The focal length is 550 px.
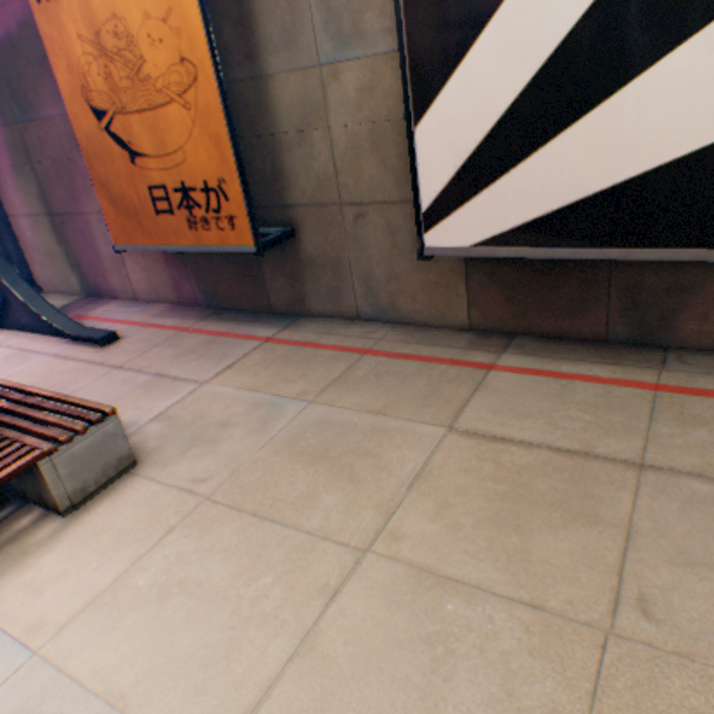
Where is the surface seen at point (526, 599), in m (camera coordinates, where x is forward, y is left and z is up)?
(3.20, -0.98, -1.40)

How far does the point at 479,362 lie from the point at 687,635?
3285 millimetres

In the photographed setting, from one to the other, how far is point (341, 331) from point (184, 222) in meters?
2.39

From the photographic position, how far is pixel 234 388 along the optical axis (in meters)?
6.11

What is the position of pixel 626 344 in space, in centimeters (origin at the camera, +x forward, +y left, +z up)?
(569, -276, 12)

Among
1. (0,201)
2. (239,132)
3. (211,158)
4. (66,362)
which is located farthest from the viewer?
(0,201)

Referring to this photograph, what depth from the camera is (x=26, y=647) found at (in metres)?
3.40

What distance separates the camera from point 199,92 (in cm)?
590

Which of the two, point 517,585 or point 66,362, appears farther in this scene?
point 66,362

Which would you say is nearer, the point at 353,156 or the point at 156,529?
the point at 156,529

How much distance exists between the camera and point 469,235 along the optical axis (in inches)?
201

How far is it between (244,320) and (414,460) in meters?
4.25

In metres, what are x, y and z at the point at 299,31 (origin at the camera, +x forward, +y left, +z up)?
(5.95, 0.62, 3.48)

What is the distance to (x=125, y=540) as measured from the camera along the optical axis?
4.15 meters

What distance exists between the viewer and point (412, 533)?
3.79m

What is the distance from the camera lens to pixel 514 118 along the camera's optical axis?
447 centimetres

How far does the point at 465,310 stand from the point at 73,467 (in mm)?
4337

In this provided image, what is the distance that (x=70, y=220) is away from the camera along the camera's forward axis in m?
9.53

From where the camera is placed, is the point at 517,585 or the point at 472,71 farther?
the point at 472,71

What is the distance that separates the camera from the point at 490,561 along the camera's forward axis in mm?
3484

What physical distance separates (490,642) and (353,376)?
333 centimetres

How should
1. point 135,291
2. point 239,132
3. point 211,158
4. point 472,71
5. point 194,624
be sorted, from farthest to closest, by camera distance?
point 135,291
point 239,132
point 211,158
point 472,71
point 194,624

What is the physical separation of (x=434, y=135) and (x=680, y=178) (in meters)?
1.97
